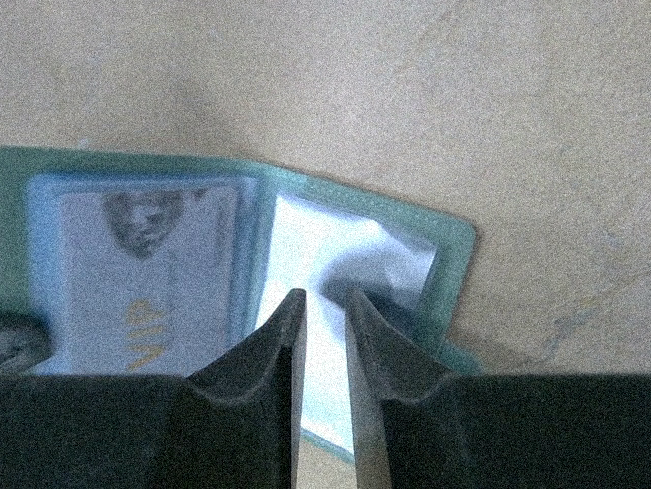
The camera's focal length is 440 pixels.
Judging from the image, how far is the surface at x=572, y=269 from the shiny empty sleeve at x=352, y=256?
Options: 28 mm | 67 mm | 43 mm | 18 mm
67 mm
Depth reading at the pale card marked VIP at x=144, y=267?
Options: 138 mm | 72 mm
138 mm
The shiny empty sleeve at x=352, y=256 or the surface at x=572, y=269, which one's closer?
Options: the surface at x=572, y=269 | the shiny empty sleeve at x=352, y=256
the surface at x=572, y=269
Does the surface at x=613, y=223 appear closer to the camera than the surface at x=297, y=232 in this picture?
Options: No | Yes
Yes
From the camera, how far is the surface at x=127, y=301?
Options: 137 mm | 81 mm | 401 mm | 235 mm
137 mm
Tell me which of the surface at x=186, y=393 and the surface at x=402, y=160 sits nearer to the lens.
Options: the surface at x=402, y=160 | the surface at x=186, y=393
the surface at x=186, y=393
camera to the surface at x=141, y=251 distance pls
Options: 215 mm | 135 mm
135 mm
